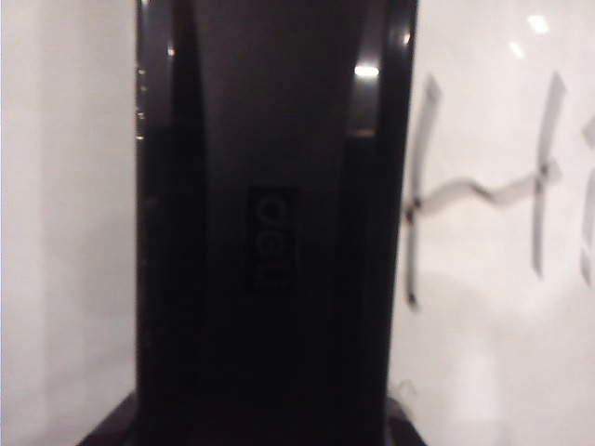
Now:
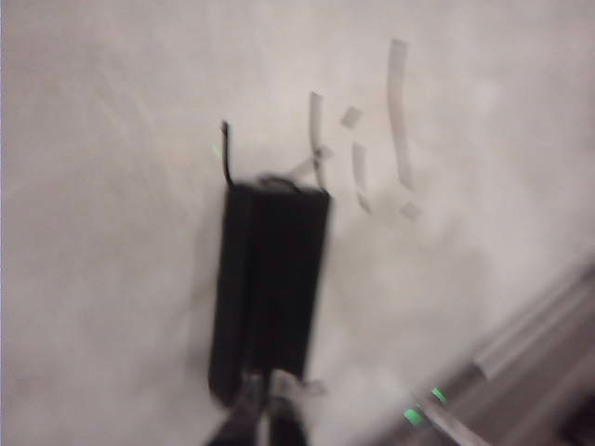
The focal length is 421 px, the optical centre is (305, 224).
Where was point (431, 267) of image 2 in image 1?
out of view
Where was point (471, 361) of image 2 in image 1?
out of view
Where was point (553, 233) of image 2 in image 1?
out of view
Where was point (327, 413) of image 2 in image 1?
out of view
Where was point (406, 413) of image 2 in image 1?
out of view
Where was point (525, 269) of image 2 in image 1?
out of view
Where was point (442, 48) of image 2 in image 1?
out of view
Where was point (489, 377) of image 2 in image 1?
out of view
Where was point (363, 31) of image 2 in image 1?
out of view
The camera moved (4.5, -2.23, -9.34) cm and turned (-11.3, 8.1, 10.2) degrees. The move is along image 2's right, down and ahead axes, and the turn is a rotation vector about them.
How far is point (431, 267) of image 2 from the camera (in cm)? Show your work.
Same point in image 1: out of view, so can't triangulate
Depth by eye ≈ 32.4 cm
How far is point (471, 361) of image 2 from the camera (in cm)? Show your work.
Same point in image 1: out of view, so can't triangulate
Depth by eye ≈ 40.6 cm
